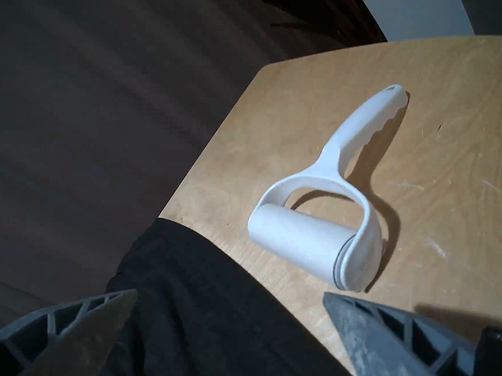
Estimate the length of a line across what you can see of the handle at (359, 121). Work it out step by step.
True span ≈ 2.5 cm
Endpoints: (350, 114), (373, 134)
Apparent span = √((373 - 350)² + (134 - 114)²) = 30 px
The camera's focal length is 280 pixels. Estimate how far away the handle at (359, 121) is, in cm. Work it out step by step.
Distance = focal length · true span / apparent span = 280 · 2.5 / 30 = 23.3 cm
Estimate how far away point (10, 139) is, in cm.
90.7
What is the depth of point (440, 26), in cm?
43.2
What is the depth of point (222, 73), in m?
1.079
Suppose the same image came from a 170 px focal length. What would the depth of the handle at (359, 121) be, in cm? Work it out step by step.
Distance = focal length · true span / apparent span = 170 · 2.5 / 30 = 14.2 cm
